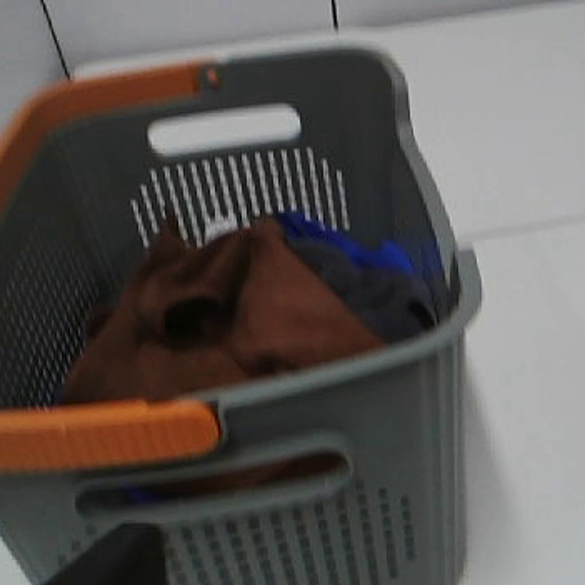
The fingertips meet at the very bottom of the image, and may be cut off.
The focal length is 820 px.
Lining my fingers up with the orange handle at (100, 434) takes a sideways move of 11.1 cm left.
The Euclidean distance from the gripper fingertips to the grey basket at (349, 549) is 29.7 cm.
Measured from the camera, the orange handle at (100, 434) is 32.8 cm away.
